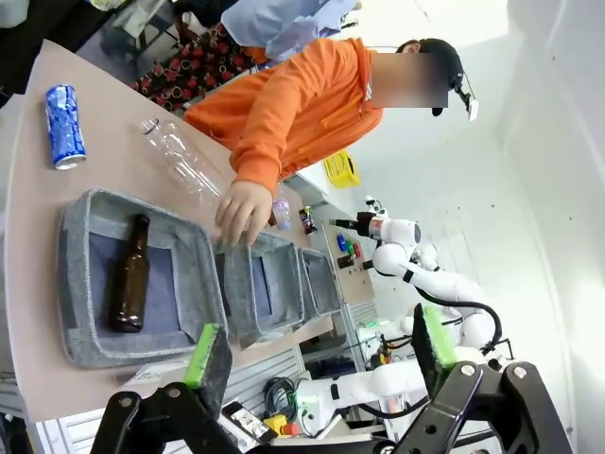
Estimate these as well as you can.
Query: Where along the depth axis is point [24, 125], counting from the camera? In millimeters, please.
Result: 362 millimeters
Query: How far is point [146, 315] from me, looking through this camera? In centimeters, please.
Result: 50.7 centimeters
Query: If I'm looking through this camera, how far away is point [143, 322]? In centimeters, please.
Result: 44.6 centimeters
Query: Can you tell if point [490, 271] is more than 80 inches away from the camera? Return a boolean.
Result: true
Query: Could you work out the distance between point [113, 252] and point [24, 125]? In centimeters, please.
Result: 24.6 centimeters
